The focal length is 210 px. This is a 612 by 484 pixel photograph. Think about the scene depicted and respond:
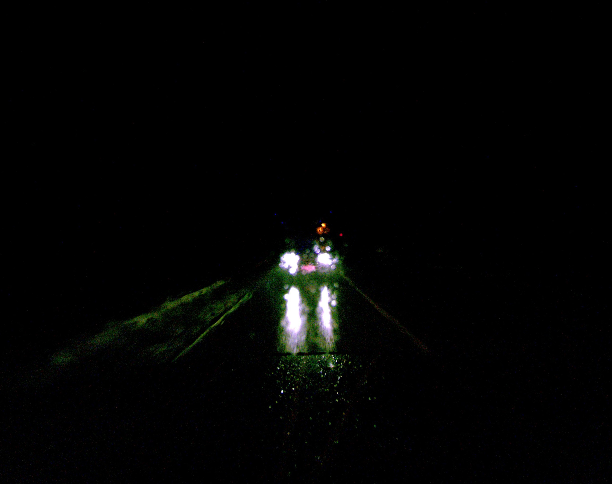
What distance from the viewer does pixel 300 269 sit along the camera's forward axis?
30.7 feet

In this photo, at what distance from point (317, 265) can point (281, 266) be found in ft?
15.6

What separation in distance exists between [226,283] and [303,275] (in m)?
3.14

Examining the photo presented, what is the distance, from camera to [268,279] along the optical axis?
9.55 m

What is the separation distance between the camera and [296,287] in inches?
320

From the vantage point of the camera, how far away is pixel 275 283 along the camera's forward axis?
29.5ft

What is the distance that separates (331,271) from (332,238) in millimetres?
56328

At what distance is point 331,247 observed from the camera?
51.2m

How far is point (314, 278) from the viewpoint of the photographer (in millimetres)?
9333

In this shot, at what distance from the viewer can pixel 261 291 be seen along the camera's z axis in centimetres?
770

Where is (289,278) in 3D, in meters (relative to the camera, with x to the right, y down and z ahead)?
(-0.81, 1.59, 10.04)

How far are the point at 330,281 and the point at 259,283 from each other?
9.65ft

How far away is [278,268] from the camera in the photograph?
43.8 ft

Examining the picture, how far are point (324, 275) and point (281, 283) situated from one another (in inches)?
95.5

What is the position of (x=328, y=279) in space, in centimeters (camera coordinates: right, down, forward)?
(97, 161, 983)

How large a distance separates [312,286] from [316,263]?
2.15m

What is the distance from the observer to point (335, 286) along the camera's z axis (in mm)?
8137

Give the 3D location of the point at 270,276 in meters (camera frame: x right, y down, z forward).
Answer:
(-1.77, 1.54, 10.51)
